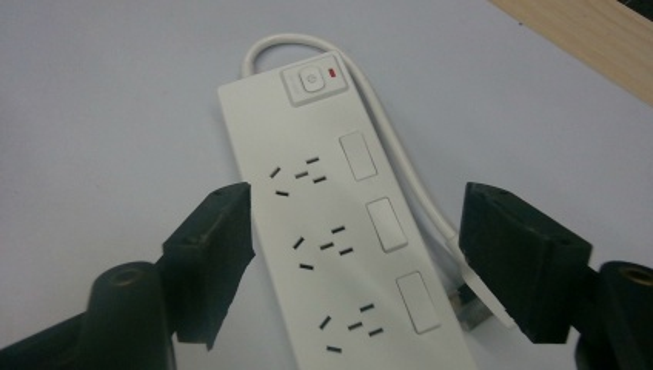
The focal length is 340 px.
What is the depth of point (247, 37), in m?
0.26
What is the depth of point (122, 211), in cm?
22.3
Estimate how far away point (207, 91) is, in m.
0.25
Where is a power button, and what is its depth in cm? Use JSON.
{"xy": [311, 79], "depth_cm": 21.4}
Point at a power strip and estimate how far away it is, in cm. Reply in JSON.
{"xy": [368, 313], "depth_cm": 17.4}
